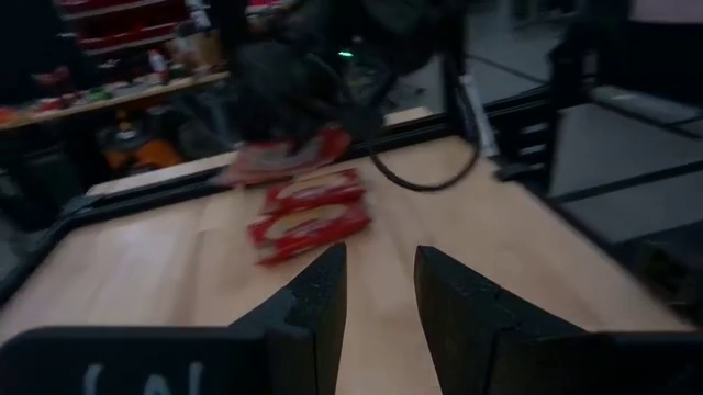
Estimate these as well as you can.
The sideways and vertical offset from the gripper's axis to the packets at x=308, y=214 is 3.1 inches to the left and 5.4 inches down.
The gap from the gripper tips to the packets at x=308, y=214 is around 16.1 inches.
